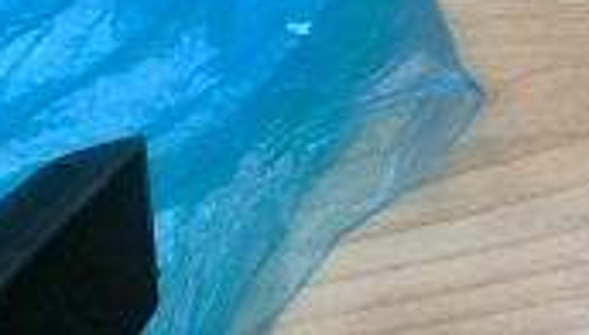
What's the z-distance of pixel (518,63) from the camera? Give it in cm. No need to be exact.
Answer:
18
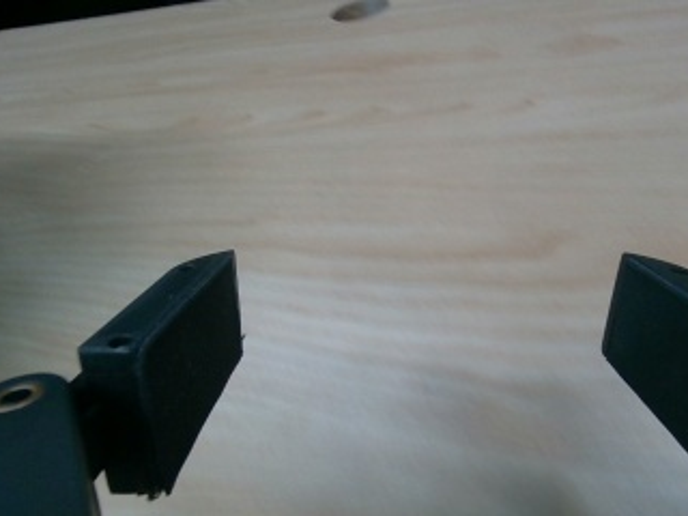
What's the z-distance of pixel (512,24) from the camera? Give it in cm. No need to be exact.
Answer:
30
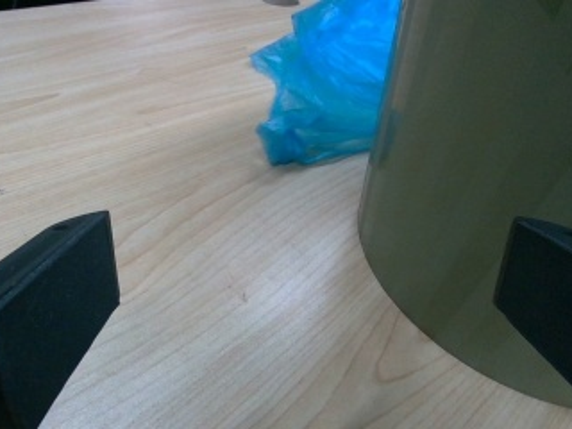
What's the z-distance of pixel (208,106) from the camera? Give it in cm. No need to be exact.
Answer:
28
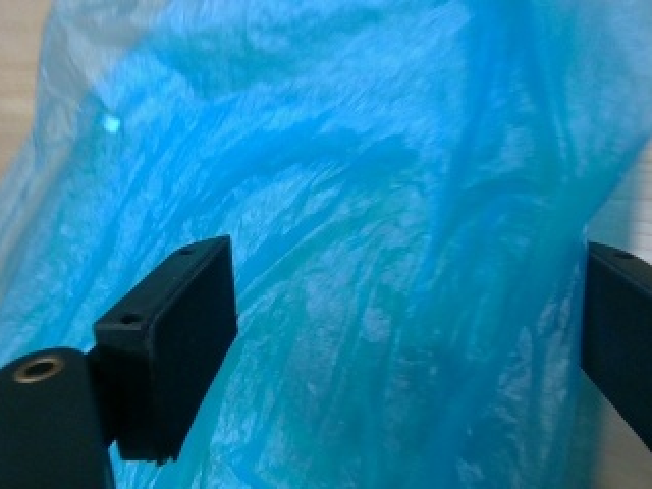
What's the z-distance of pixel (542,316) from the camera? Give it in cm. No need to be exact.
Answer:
9
